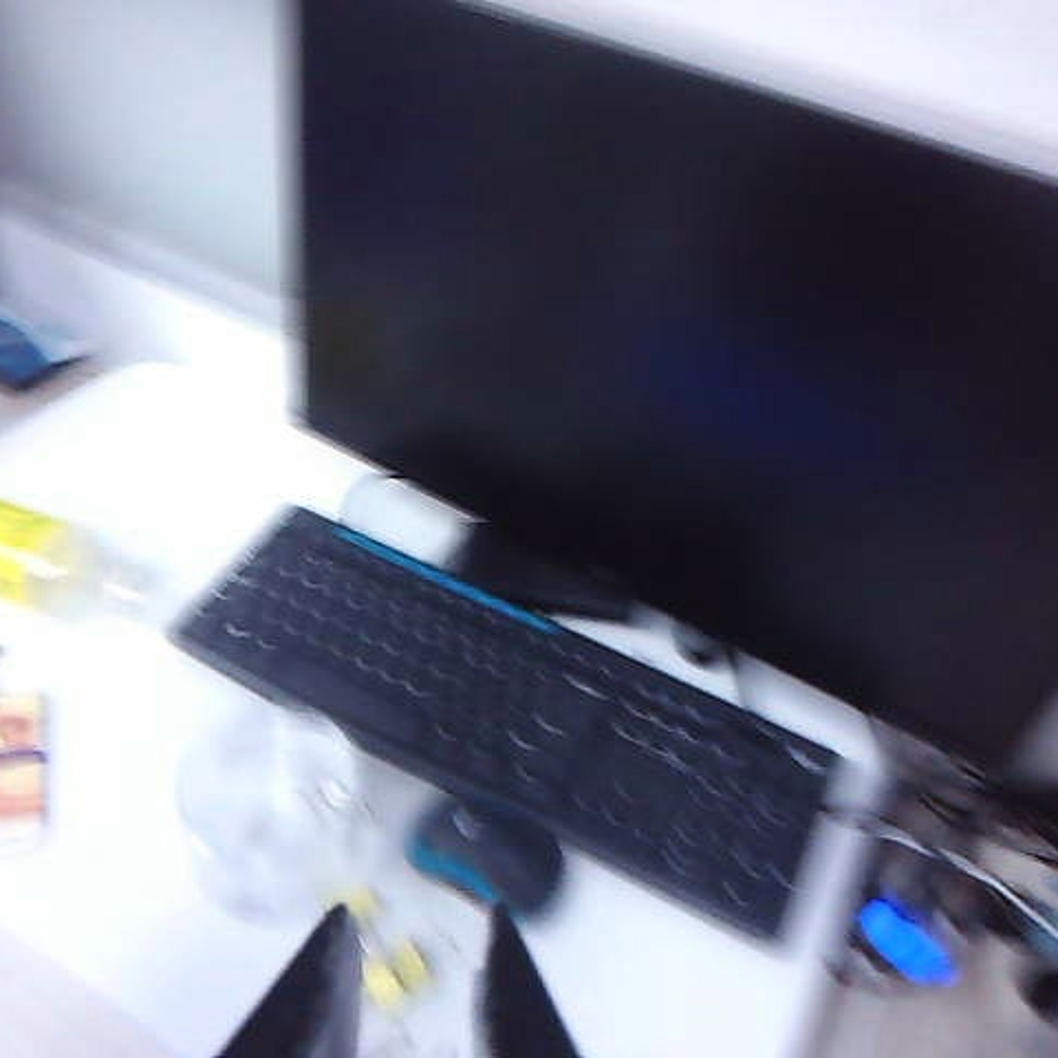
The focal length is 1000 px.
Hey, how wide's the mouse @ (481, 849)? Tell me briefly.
2.0 in or so.
